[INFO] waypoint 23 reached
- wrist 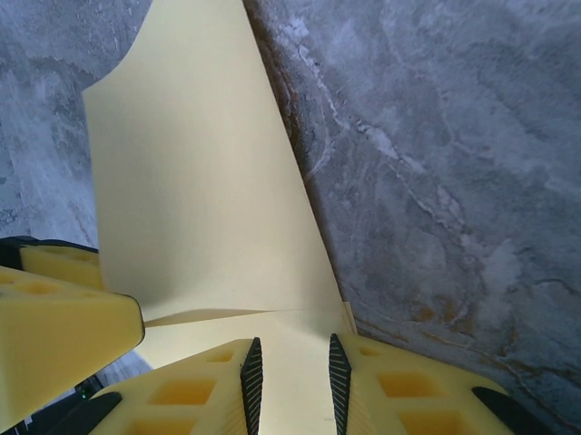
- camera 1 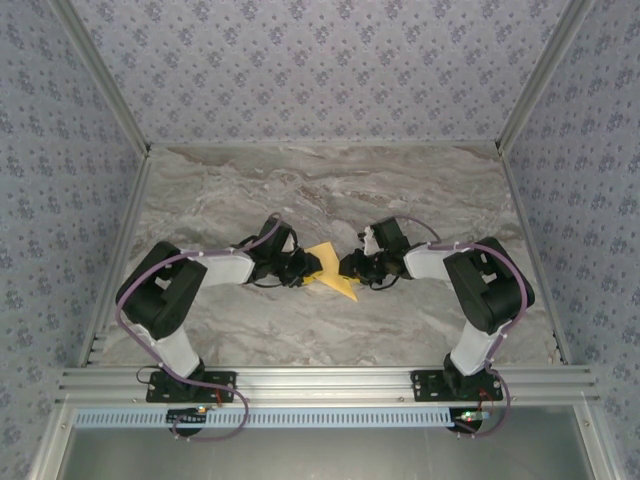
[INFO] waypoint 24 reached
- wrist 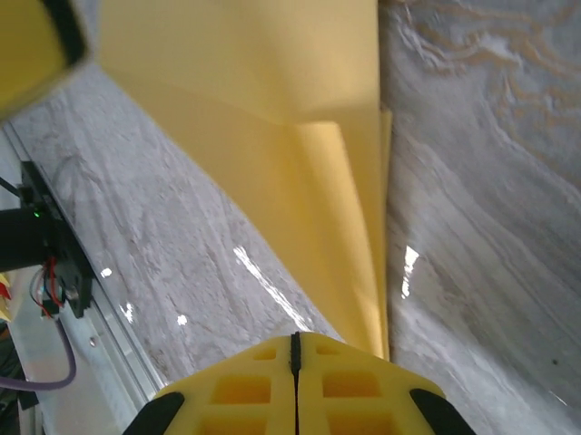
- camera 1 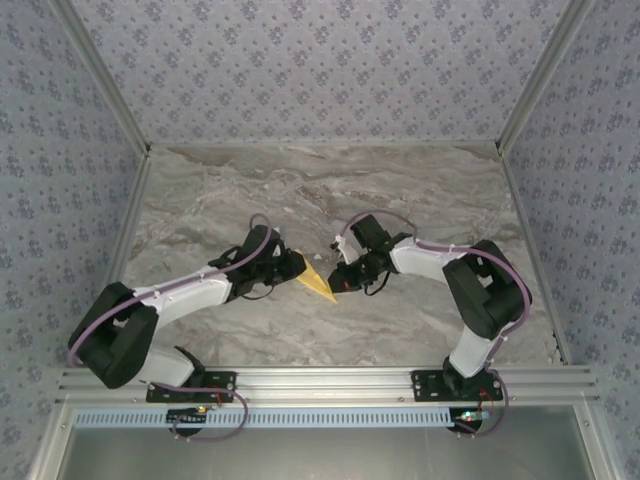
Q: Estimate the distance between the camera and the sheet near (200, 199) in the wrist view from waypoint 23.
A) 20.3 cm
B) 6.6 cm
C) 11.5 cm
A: C
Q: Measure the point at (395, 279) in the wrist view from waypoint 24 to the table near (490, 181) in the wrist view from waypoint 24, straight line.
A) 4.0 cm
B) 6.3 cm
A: A
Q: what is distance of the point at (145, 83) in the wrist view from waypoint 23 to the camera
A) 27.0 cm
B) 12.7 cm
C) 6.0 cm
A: B
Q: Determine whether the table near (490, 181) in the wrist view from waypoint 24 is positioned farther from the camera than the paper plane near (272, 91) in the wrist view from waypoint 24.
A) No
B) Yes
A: A
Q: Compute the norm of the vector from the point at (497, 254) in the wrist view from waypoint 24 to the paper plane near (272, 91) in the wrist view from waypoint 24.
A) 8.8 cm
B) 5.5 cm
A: A
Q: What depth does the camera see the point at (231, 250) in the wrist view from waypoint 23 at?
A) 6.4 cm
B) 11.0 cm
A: B
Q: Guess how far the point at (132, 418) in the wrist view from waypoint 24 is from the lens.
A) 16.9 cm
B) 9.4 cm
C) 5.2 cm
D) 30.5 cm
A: D
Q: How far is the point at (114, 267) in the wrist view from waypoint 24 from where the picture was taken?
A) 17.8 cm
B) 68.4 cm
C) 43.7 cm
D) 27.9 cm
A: D
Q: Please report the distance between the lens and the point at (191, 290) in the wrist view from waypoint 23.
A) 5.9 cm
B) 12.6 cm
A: B
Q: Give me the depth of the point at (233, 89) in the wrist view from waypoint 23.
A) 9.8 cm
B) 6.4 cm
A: A
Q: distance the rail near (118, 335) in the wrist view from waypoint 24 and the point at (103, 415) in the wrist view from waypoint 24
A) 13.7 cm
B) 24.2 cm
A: A
